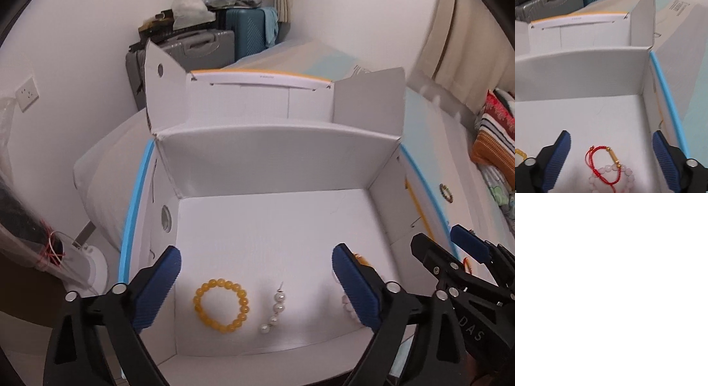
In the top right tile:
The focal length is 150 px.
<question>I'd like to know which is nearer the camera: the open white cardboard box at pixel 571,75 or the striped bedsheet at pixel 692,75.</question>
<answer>the open white cardboard box</answer>
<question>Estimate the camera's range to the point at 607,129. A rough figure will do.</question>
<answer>About 27cm.</answer>
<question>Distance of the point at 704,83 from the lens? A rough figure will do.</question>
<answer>Roughly 34cm from the viewpoint.</answer>
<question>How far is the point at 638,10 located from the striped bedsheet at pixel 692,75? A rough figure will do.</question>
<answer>It comes to 23cm.</answer>
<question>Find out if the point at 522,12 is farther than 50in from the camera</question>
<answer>no</answer>
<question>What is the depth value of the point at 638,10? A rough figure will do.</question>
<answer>The point at 638,10 sits about 31cm away.</answer>
